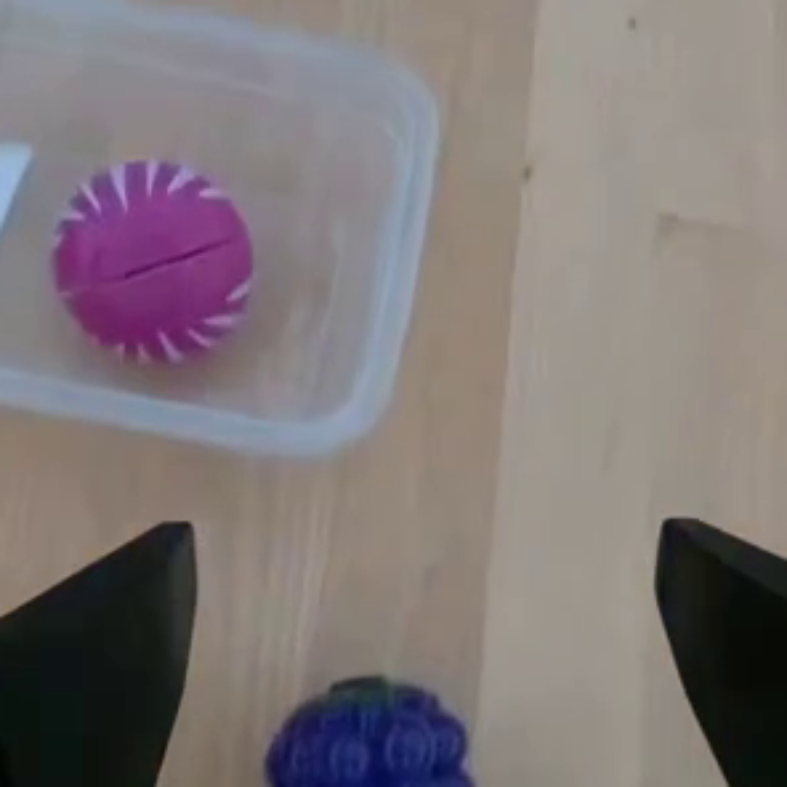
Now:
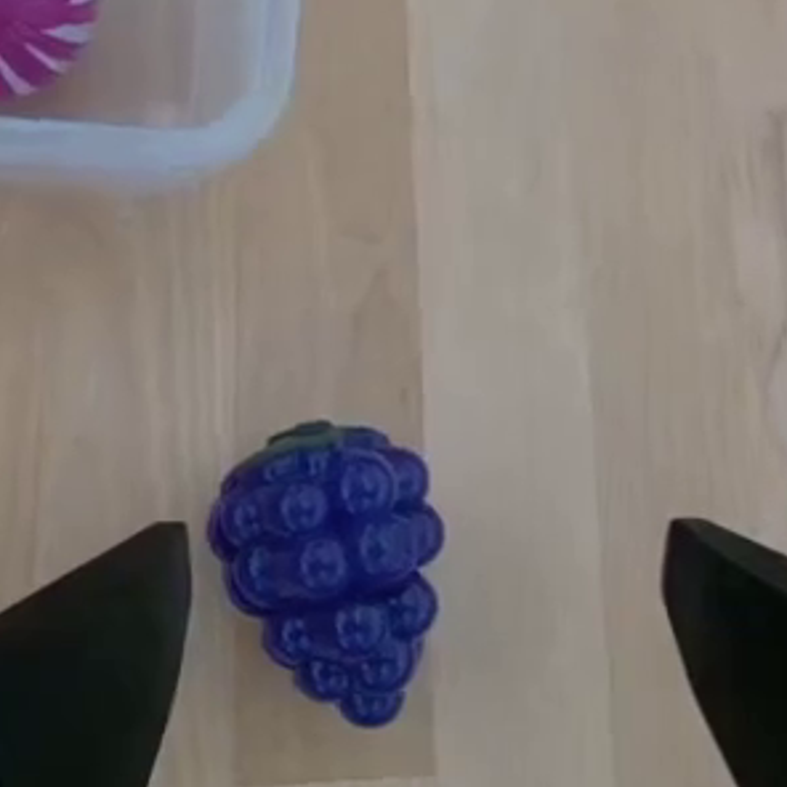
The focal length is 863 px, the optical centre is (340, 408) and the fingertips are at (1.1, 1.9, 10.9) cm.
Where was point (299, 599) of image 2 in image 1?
out of view
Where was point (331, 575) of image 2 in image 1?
out of view
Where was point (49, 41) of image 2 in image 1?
[205, 326]
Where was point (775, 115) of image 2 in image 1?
out of view
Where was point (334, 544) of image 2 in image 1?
out of view
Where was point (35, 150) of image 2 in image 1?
[176, 429]
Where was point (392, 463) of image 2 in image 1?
[433, 730]
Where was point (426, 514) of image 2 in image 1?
[460, 779]
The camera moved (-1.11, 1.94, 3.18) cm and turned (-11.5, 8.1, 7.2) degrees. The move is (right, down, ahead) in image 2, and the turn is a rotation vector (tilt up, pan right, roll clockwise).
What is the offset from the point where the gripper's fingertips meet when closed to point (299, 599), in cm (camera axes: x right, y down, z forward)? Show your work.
Match in image 1: out of view, so can't triangulate
Depth ~ 16.8 cm
Right of the camera = (x - centre x) * depth / focal length = (299 - 340) * 16.8 / 863 = -0.8 cm
Down from the camera = (y - centre y) * depth / focal length = (599 - 408) * 16.8 / 863 = 3.7 cm
Offset = (right, down, depth) - fingertips = (-0.8, 3.7, 16.8) - (1.1, 1.9, 10.9) = (-1.9, 1.8, 5.9) cm
Between the fingers? no
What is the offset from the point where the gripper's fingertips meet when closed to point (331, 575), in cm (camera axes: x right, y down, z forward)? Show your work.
Match in image 1: out of view, so can't triangulate
Depth ~ 16.5 cm
Right of the camera = (x - centre x) * depth / focal length = (331 - 340) * 16.5 / 863 = -0.2 cm
Down from the camera = (y - centre y) * depth / focal length = (575 - 408) * 16.5 / 863 = 3.2 cm
Offset = (right, down, depth) - fingertips = (-0.2, 3.2, 16.5) - (1.1, 1.9, 10.9) = (-1.3, 1.3, 5.6) cm
Between the fingers? no
